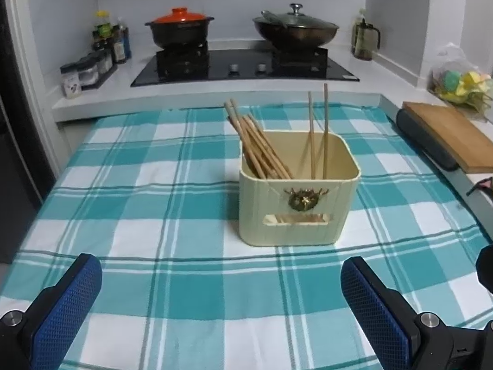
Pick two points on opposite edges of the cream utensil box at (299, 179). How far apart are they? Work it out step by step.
Physical size ≈ 17.4 cm
Edge pixels: (299, 245), (300, 131)
Size in pixels = sqrt((300 - 299)^2 + (245 - 131)^2) = 114 px
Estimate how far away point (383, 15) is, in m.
0.939
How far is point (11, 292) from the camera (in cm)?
33.1
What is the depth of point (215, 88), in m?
0.783
